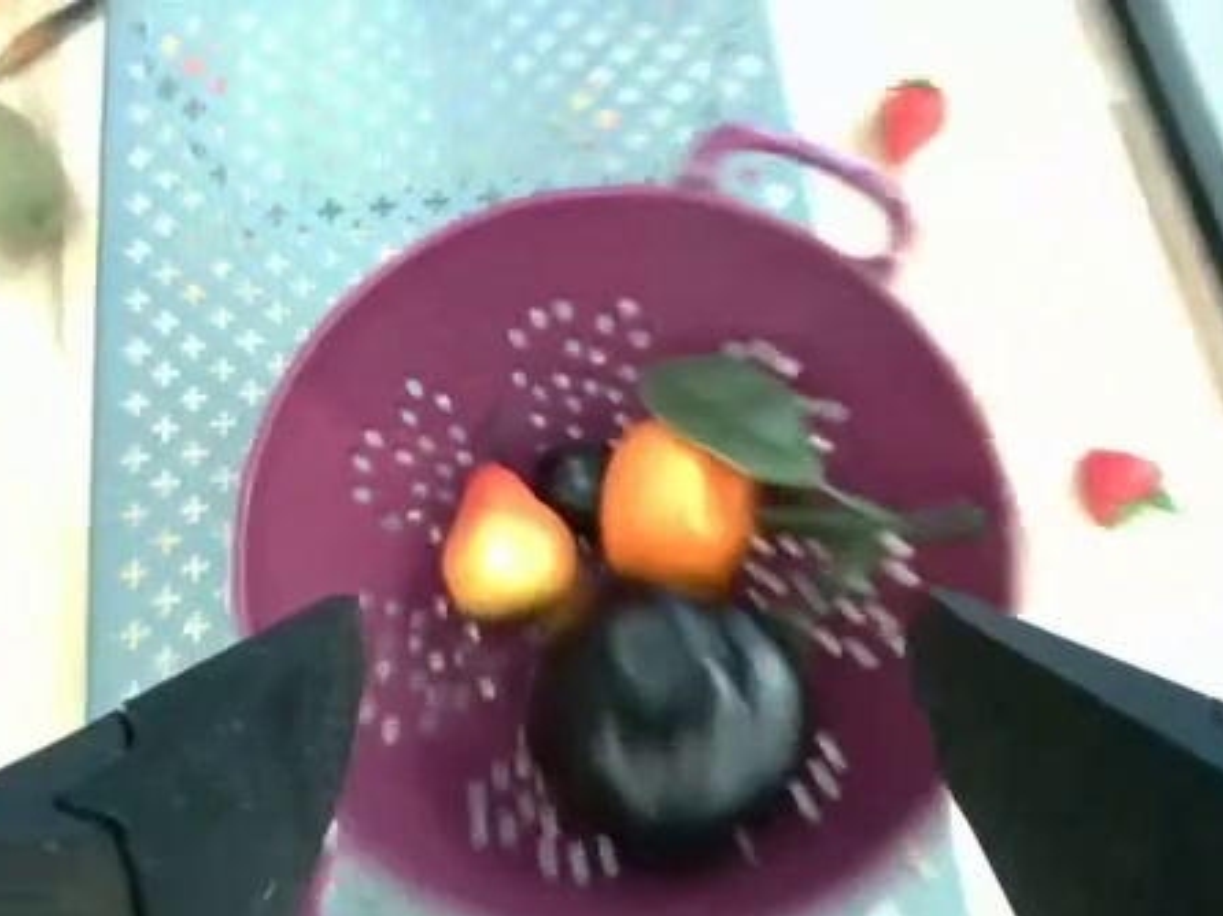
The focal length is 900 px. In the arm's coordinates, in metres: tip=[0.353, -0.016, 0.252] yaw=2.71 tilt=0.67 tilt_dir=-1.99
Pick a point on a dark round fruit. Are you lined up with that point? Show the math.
Dark round fruit: at (667, 687)
Going straight down, the gripper lands at: (636, 692)
Gap right in the image ~ 0.006 m
Gap up in the image ~ 0.001 m
Image right, in the arm's axes = (cos(yaw), sin(yaw)) = (cos(2.71), sin(2.71)) = (-0.908, 0.418)
Image up, in the arm's axes = (-sin(yaw), cos(yaw)) = (-0.418, -0.908)
Move = gap right * image right + gap up * image up = 0.006 * (-0.908, 0.418) + 0.001 * (-0.418, -0.908) = (-0.006, 0.002) m
Goal = tip + move = (0.353, -0.016) + (-0.006, 0.002) = (0.347, -0.014) m
Length of the move = sqrt((-0.006)**2 + 0.002**2) = 0.006 m
Lined up (within 0.02 m)? 0.006 < 0.02, so yes
